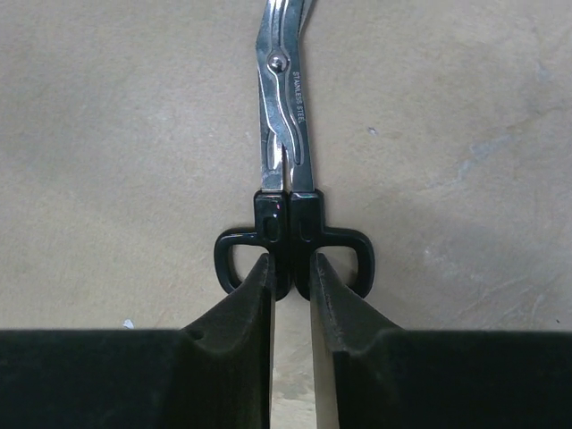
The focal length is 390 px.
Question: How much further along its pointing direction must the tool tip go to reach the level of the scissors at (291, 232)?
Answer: 0.005m

